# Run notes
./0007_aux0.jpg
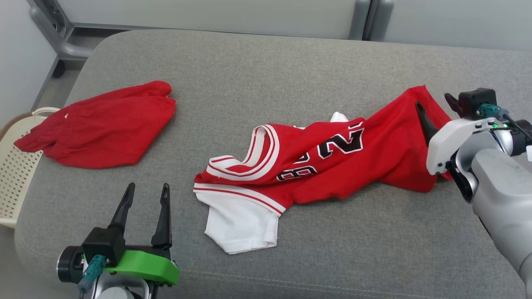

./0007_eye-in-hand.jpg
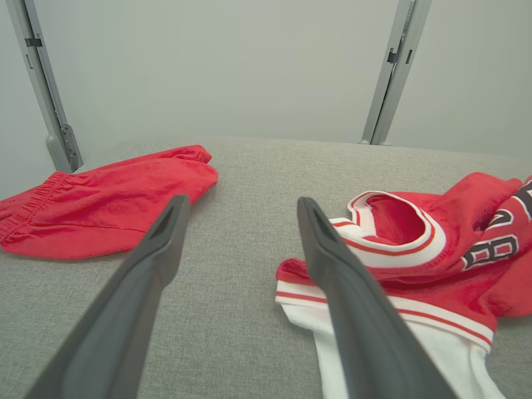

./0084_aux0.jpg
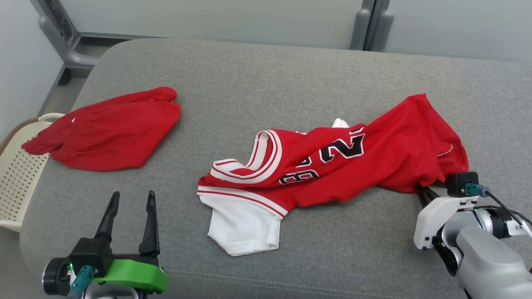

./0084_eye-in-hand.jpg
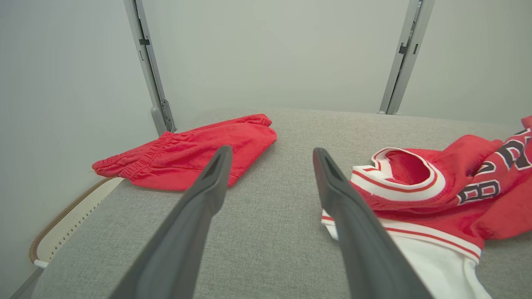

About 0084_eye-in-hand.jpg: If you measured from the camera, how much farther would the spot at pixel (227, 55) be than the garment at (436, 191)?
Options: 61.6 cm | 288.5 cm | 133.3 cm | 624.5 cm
61.6 cm
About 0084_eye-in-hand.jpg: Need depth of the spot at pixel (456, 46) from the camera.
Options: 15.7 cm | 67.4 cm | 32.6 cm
67.4 cm
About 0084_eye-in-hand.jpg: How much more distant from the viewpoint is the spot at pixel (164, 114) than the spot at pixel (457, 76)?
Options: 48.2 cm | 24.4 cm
24.4 cm
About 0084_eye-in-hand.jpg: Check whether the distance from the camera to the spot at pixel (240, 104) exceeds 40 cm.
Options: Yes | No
Yes
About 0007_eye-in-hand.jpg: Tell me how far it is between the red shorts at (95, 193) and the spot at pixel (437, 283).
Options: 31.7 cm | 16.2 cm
31.7 cm
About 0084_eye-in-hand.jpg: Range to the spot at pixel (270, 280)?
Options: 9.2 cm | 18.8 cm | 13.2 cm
18.8 cm
